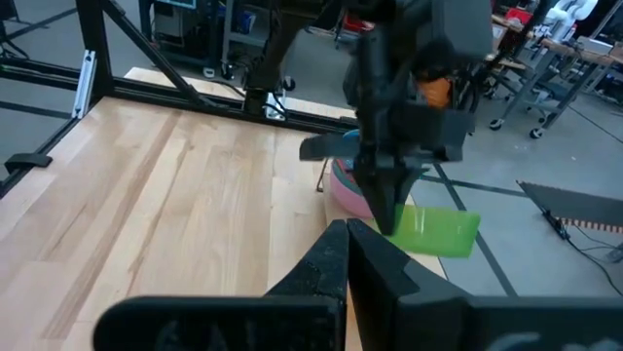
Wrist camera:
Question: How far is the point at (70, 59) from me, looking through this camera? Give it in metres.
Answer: About 2.514 metres

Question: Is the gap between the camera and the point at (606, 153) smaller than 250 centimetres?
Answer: No

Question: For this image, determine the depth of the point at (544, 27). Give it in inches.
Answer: About 118.4 inches

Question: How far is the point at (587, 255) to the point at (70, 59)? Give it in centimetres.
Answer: About 414.7 centimetres

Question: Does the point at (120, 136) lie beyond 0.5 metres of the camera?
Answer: Yes

